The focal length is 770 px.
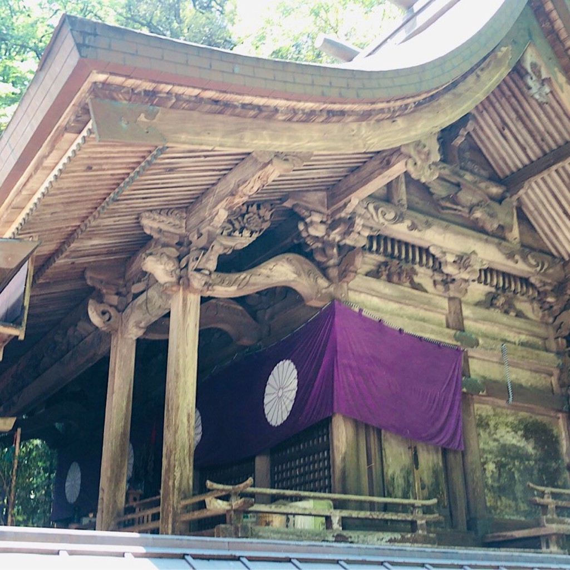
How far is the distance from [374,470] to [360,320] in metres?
1.43

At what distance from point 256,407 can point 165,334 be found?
4.05 feet

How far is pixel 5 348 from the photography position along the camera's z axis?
9695 millimetres

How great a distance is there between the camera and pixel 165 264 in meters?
6.55

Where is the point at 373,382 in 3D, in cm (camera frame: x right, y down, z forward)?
(84, 93, 735)

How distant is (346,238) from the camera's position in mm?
7570

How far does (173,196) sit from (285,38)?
15.0 m

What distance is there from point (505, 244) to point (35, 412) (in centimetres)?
675

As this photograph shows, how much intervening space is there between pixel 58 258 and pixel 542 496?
5.63 metres

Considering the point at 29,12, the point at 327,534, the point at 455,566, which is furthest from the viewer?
the point at 29,12

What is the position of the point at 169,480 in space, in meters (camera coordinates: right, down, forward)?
(-0.91, 1.53, 6.03)

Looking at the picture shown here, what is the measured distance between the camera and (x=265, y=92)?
5223mm

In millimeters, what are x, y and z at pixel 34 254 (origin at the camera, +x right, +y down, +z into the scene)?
(-1939, -235, 5949)

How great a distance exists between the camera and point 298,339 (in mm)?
7633

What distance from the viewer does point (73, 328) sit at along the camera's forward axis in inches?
344

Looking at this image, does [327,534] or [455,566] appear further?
[327,534]

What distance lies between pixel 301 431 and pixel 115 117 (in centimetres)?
388

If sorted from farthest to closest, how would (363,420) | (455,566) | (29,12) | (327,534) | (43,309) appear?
1. (29,12)
2. (43,309)
3. (363,420)
4. (327,534)
5. (455,566)

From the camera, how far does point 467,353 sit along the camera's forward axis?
8.45 meters

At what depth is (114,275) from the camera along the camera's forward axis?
7691 millimetres

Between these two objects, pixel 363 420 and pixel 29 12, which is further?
pixel 29 12

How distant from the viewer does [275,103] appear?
5449 mm

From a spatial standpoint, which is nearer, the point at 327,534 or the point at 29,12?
the point at 327,534
